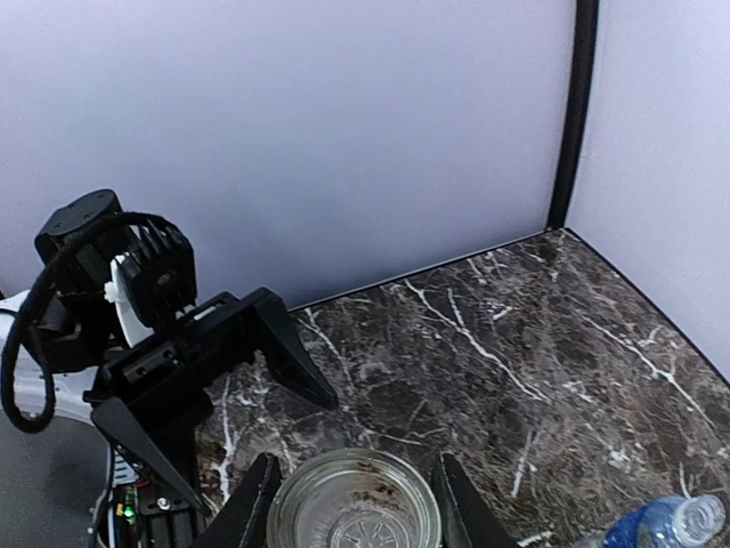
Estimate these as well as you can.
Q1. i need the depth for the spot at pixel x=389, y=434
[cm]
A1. 42.2

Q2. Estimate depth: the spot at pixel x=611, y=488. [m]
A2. 0.325

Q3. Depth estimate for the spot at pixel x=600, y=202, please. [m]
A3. 0.610

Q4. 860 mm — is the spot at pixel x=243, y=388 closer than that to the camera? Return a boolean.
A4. True

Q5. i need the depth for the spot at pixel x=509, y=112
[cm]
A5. 55.6

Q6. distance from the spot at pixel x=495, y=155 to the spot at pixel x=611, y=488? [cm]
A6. 51.5

